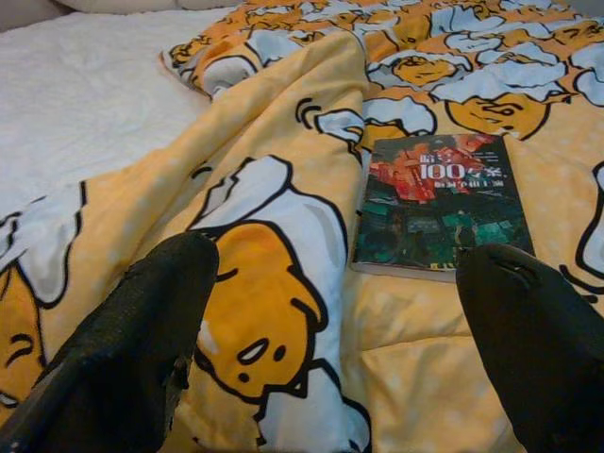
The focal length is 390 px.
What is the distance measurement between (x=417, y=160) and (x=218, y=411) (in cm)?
31.0

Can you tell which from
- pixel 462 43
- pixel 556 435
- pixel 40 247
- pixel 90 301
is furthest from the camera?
pixel 462 43

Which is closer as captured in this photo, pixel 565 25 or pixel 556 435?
pixel 556 435

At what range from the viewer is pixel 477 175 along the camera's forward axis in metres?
0.387

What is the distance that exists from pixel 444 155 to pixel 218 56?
383 mm

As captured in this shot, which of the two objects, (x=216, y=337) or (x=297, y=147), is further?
(x=297, y=147)

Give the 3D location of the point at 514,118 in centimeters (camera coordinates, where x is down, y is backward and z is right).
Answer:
(-13.7, -49.4, 26.9)

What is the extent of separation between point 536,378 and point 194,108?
635 mm

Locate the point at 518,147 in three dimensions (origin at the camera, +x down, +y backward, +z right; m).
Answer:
(-0.088, -0.435, 0.241)

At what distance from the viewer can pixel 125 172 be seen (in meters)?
0.441

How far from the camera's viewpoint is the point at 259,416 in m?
0.273

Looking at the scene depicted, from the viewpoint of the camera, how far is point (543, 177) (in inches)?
15.27

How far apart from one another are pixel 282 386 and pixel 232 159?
237 millimetres

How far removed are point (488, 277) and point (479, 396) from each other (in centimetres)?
22.4

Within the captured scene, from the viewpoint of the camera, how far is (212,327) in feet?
0.985

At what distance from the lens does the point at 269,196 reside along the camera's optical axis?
345 mm

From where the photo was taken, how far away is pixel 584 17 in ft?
2.738

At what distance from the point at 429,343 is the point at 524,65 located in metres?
0.556

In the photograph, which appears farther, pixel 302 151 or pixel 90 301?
pixel 302 151

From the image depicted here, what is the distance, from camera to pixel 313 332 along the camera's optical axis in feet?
0.859

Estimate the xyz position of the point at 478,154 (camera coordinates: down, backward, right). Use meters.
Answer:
(-0.076, -0.409, 0.184)

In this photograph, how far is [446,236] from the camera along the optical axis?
0.333m

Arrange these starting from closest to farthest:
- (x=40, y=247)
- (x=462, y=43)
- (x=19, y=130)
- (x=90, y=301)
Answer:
(x=90, y=301) → (x=40, y=247) → (x=19, y=130) → (x=462, y=43)
